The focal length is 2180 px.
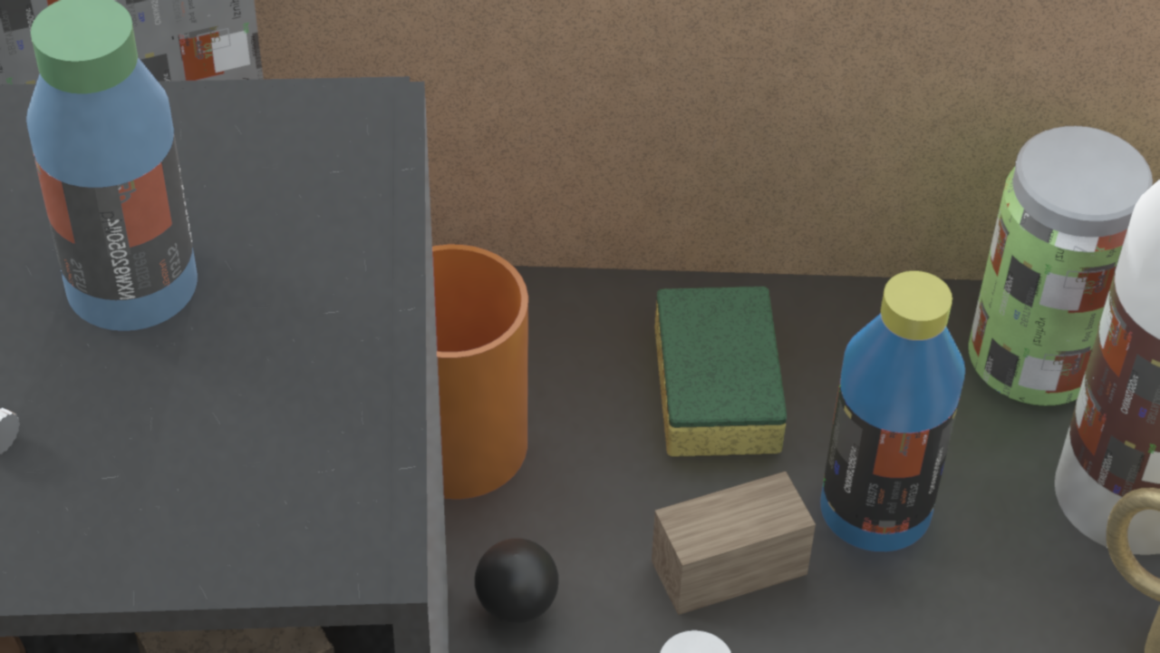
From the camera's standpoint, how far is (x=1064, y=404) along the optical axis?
113.3cm

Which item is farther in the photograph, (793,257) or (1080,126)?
(793,257)

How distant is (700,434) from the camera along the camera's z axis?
109.1 centimetres

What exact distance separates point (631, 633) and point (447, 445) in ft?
0.413

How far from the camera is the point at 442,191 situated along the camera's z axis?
3.775 feet

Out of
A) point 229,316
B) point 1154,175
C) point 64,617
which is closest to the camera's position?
point 64,617

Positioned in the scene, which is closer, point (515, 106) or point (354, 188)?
point (354, 188)

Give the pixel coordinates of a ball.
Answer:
(517, 580)

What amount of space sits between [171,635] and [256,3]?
12.04 inches

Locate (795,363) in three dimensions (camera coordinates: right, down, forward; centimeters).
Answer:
(11.3, 1.9, 114.9)

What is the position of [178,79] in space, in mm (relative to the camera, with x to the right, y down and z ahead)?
(-184, -113, 1002)

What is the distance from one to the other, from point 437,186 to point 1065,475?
1.162 feet

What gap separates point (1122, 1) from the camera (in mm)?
1044

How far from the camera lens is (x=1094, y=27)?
3.466ft

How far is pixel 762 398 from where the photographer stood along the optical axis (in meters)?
1.093

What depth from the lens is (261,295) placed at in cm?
73.7

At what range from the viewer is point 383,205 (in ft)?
2.514

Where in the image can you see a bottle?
(894, 418)

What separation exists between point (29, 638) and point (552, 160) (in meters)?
0.354
